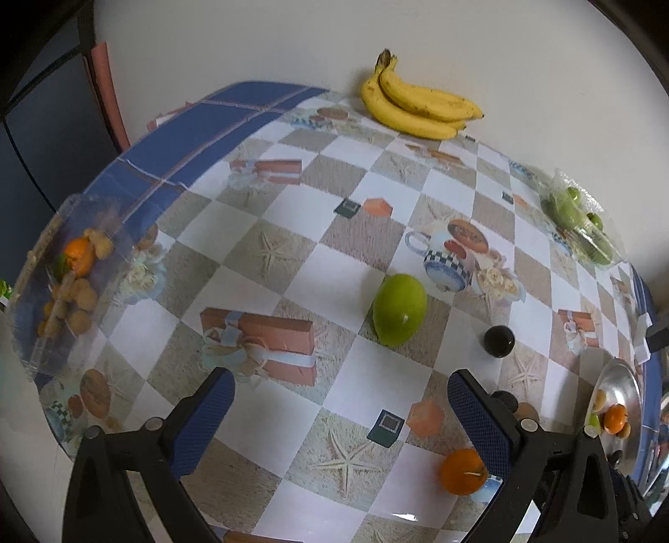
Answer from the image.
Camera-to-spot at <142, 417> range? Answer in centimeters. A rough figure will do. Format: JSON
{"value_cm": 15}
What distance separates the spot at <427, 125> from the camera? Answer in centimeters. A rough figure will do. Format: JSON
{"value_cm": 32}
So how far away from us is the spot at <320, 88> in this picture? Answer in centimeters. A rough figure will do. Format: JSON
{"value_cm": 42}
